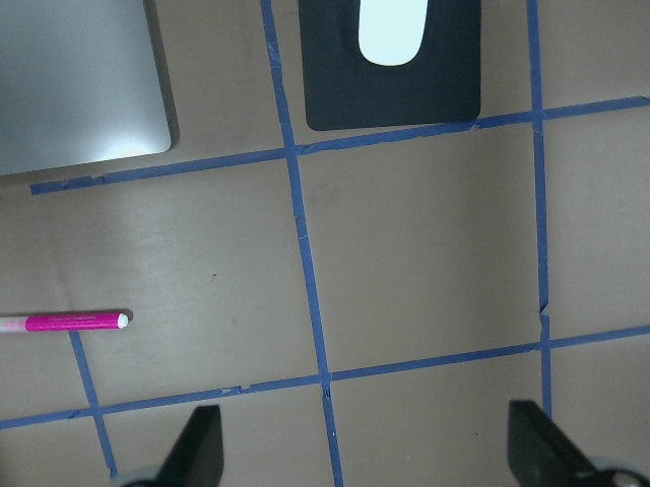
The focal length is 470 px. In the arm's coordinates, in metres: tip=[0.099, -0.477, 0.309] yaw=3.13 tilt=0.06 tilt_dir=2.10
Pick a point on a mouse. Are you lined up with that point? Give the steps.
Mouse: at (391, 24)
Going straight down, the gripper lands at: (330, 251)
Offset right in the picture ≈ 0.058 m
Offset up in the picture ≈ 0.206 m
Picture right, in the arm's axes = (cos(yaw), sin(yaw)) = (cos(3.13), sin(3.13)) = (-1.000, 0.012)
Picture up, in the arm's axes = (-sin(yaw), cos(yaw)) = (-0.012, -1.000)
Move = offset right × picture right + offset up × picture up = 0.058 × (-1.000, 0.012) + 0.206 × (-0.012, -1.000) = (-0.060, -0.205) m
Target = tip + move = (0.099, -0.477) + (-0.060, -0.205) = (0.039, -0.682) m
Distance to move = √((-0.060)² + (-0.205)²) = 0.214 m
Lined up (within 0.02 m)? 0.214 ≥ 0.02, so no
